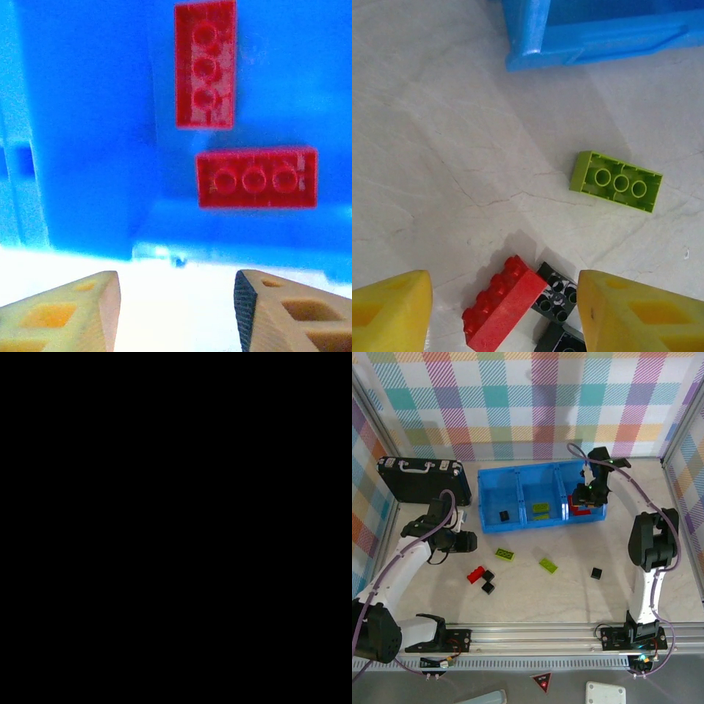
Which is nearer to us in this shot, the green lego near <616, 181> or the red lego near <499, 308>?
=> The red lego
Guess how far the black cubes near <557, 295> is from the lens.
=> About 21 centimeters
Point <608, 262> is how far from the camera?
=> About 25 centimeters
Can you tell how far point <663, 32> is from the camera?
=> About 19 centimeters
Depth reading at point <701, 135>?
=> About 27 centimeters
